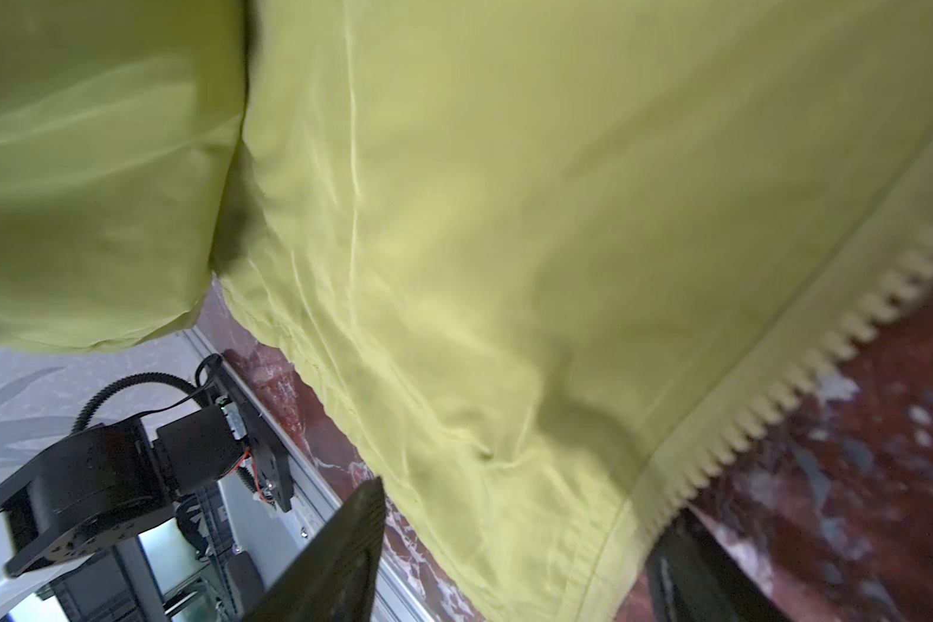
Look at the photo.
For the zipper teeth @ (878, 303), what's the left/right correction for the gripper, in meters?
right: 0.063 m

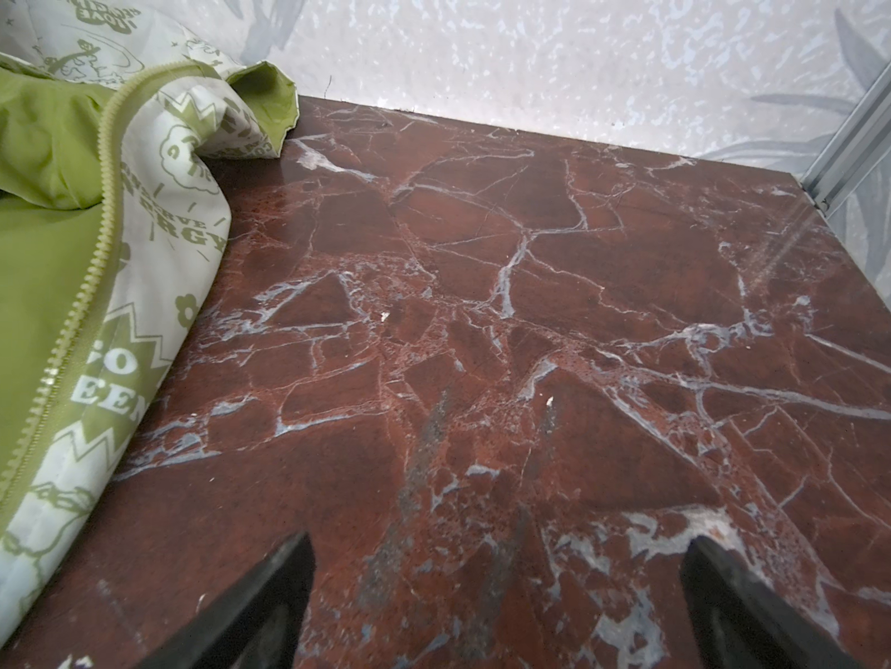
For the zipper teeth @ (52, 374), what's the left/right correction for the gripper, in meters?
left: 0.162 m

